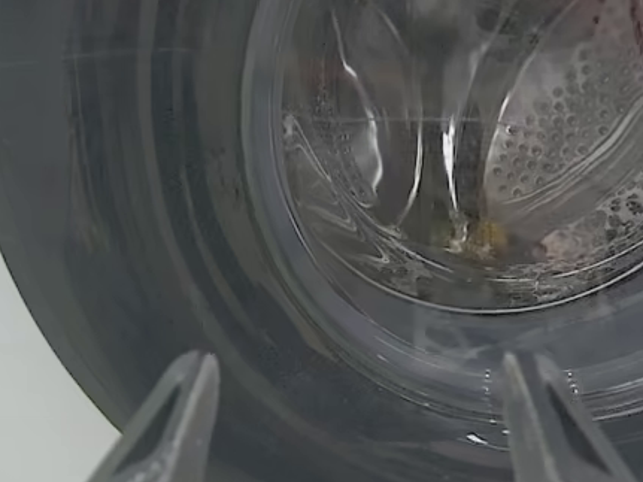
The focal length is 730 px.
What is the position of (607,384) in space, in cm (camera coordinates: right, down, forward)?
(14.9, 7.5, 37.0)

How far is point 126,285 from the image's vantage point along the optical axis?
1.000 ft

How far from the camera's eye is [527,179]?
1.215 ft

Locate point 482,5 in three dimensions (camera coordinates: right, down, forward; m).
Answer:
(0.070, -0.102, 0.323)

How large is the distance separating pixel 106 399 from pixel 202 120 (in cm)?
13.3

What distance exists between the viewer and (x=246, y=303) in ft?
1.073

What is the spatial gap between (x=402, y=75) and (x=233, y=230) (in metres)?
0.104

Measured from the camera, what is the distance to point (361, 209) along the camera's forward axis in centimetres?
35.8

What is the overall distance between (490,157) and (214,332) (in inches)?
6.28

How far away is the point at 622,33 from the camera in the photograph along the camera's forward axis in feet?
1.100

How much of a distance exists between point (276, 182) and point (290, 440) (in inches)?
4.87

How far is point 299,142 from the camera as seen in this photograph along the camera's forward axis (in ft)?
1.059

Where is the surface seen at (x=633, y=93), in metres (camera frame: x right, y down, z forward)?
(0.150, -0.071, 0.351)

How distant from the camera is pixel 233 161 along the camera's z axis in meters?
0.305

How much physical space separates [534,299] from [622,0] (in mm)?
154

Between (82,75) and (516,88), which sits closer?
(82,75)

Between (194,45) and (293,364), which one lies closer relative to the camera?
(194,45)

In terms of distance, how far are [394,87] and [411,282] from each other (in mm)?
101

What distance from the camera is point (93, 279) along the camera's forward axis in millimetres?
301

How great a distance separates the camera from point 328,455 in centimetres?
35.1

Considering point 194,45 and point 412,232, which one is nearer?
point 194,45
